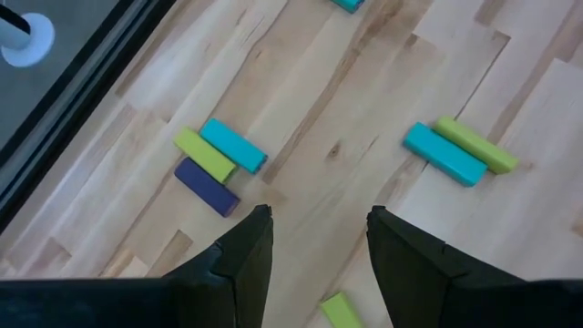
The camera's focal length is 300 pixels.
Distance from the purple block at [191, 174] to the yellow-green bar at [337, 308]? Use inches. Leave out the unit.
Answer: 7.8
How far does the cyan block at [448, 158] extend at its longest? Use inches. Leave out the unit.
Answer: 3.0
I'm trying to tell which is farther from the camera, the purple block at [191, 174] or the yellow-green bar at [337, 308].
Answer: purple block
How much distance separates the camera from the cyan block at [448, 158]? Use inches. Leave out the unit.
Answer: 10.8
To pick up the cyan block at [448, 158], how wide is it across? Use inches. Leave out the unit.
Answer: 1.0
